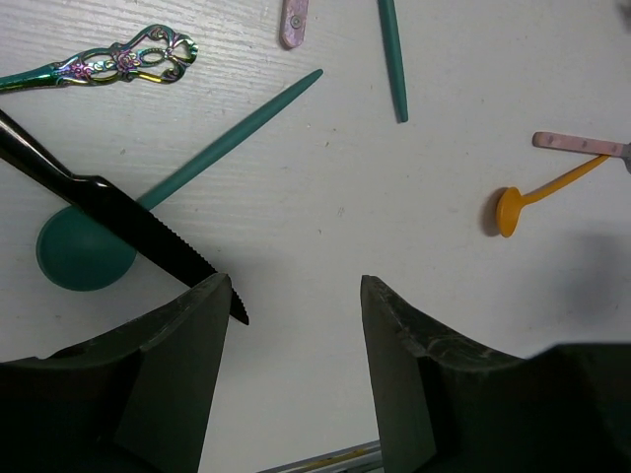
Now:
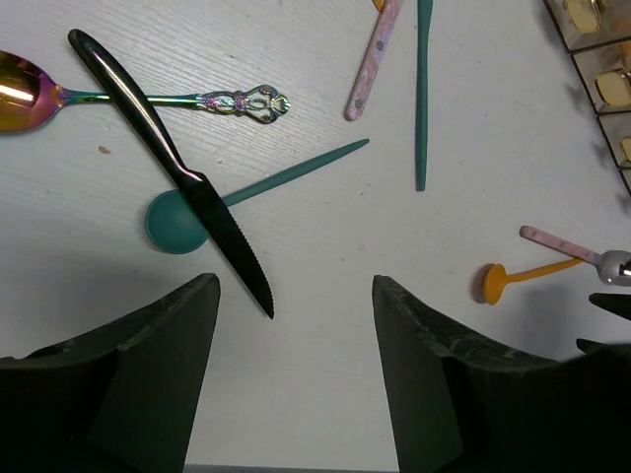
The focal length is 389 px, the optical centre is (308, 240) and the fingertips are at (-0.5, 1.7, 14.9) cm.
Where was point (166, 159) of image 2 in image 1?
[41, 169]
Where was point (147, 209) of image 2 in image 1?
[37, 241]
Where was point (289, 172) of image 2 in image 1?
[223, 140]
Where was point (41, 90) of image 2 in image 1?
out of view
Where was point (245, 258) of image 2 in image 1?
[192, 267]
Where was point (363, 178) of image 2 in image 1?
[325, 124]
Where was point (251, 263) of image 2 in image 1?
[204, 270]
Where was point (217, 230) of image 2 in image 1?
[144, 242]
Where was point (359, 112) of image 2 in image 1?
[299, 35]
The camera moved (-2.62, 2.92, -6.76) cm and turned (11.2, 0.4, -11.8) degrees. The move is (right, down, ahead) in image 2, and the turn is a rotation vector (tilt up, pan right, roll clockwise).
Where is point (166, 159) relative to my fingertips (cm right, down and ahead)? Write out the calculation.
Same point in image 1: (41, 169)
Lens distortion: small
Corrected for the turn = (41, 169) rotated by (-11.2, -0.4, 11.8) degrees = (57, 193)
Shift in x = 57 - 166 = -109 px
Pixels from centre = 57 - 308 = -251 px
Depth = (focal length * move right - pixels from centre * move ahead) / shift = (389 * (-2.62) - (-251) * (-6.76)) / (-109) = (-1019.18 - 1696.76) / (-109) = -2715.94 / (-109) = 24.9 cm
Right of the camera = (x - centre x) * depth / focal length = (166 - 308) * 24.9 / 389 = -9.1 cm
Down from the camera = (y - centre y) * depth / focal length = (159 - 240) * 24.9 / 389 = -5.2 cm
From the fingertips = (right, down, depth) - fingertips = (-9.1, -5.2, 24.9) - (-0.5, 1.7, 14.9) = (-8.6, -6.9, 10.0) cm
Between the fingers? no
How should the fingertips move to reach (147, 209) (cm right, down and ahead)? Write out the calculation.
Same point in image 1: (37, 241)
Lens distortion: small
Corrected for the turn = (37, 241) rotated by (-11.2, -0.4, 11.8) degrees = (29, 261)
Shift in x = 29 - 147 = -118 px
Pixels from centre = 29 - 308 = -279 px
Depth = (focal length * move right - pixels from centre * move ahead) / shift = (389 * (-2.62) - (-279) * (-6.76)) / (-118) = (-1019.18 - 1886.04) / (-118) = -2905.22 / (-118) = 24.6 cm
Right of the camera = (x - centre x) * depth / focal length = (147 - 308) * 24.6 / 389 = -10.2 cm
Down from the camera = (y - centre y) * depth / focal length = (209 - 240) * 24.6 / 389 = -2.0 cm
From the fingertips = (right, down, depth) - fingertips = (-10.2, -2.0, 24.6) - (-0.5, 1.7, 14.9) = (-9.7, -3.7, 9.7) cm
Between the fingers? no
